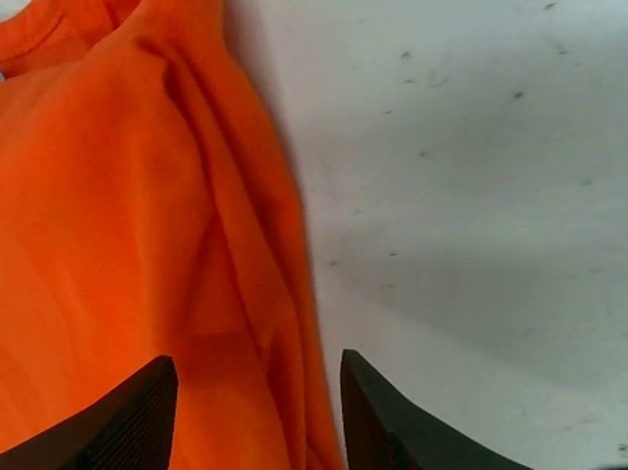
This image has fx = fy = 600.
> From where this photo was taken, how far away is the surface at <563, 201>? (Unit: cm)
13.6cm
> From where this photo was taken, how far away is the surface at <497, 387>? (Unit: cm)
15.7cm
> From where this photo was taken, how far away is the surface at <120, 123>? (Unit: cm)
15.2cm
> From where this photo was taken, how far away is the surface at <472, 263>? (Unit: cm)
15.1cm
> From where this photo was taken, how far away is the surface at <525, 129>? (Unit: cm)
13.6cm
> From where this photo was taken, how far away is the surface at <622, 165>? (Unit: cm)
12.9cm
